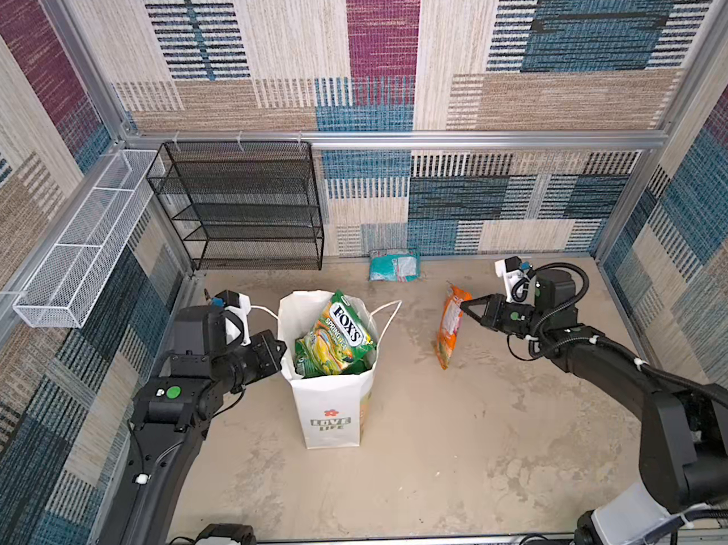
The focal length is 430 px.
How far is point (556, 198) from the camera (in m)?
1.152
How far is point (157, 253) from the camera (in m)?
1.123
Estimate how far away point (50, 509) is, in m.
0.733
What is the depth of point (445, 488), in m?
0.844
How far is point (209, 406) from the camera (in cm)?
50.7
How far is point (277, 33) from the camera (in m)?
0.811
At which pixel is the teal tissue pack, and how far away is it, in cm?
(382, 266), 118.7 cm
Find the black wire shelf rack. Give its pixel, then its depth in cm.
(234, 205), 112.5 cm
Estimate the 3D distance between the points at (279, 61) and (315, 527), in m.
0.897
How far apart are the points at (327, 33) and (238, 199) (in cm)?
47.5
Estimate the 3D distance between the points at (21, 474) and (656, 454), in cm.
90.7
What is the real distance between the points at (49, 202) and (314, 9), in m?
0.582
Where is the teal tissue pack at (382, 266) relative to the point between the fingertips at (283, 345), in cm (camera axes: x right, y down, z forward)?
17.5, -17.2, 43.8
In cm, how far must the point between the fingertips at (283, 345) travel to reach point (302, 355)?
11.8
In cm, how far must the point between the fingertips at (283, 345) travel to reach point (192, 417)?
28.2
